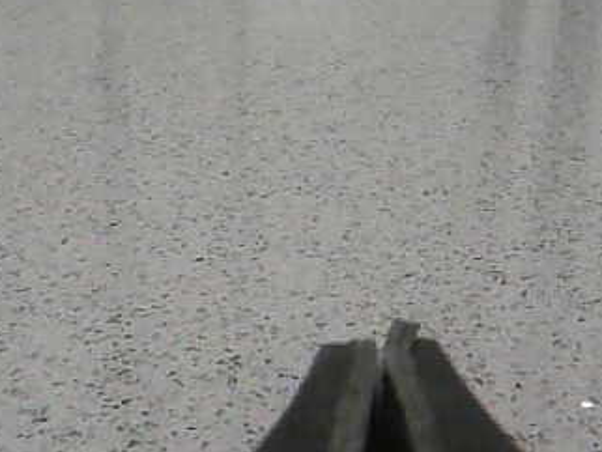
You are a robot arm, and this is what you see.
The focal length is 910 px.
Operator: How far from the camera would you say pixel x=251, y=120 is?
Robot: 40.7 cm
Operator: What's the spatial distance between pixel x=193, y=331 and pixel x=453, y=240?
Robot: 9.3 cm
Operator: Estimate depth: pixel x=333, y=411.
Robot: 9.9 cm
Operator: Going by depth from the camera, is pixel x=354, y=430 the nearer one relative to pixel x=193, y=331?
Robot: yes
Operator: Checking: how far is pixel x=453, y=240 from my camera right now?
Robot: 30.3 cm
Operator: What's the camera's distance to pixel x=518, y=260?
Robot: 28.9 cm
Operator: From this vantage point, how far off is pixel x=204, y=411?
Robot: 23.4 cm
